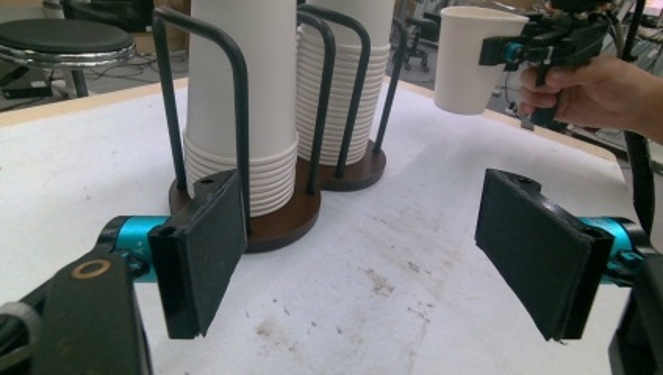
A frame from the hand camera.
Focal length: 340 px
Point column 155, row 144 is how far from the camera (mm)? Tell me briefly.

The z-distance from the camera to point column 155, row 144 is 303 mm.

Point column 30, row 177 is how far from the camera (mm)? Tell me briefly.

The z-distance from the camera to point column 30, row 177 is 239 mm.

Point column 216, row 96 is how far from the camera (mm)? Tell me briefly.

The z-distance from the camera to point column 216, row 96 is 183 mm.

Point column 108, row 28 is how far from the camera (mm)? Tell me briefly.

The z-distance from the camera to point column 108, row 28 is 1011 mm.

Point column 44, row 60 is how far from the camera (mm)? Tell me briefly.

The z-distance from the camera to point column 44, row 60 is 810 mm.

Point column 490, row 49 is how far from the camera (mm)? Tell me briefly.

The z-distance from the camera to point column 490, row 49 is 299 mm.

